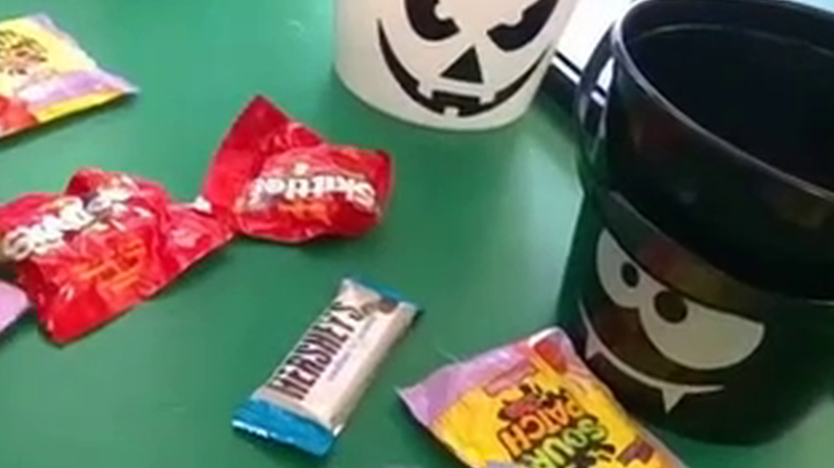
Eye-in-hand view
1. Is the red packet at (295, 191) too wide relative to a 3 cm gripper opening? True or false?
True
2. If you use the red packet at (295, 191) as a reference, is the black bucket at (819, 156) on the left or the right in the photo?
Right
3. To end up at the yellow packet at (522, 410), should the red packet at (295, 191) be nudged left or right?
Right
